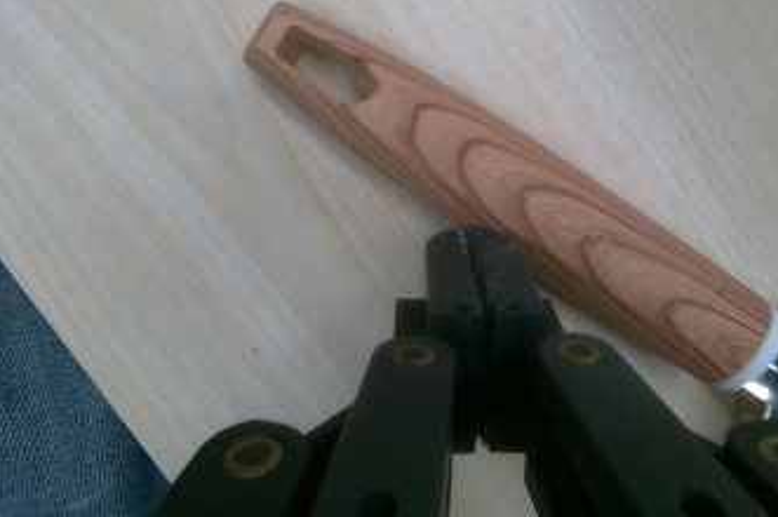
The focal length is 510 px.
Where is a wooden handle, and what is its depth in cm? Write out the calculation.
Position in the image: (605, 257)
Endpoints: (264, 22), (765, 367)
Size in pixels = √((765 − 264)² + (367 − 22)²) = 608 px
True size ≈ 12.7 cm
Distance from the camera = focal length × true size / size in pixels = 510 × 12.7 / 608 = 10.7 cm
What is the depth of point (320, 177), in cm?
12.1
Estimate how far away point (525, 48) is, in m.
0.116
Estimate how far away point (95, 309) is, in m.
0.124
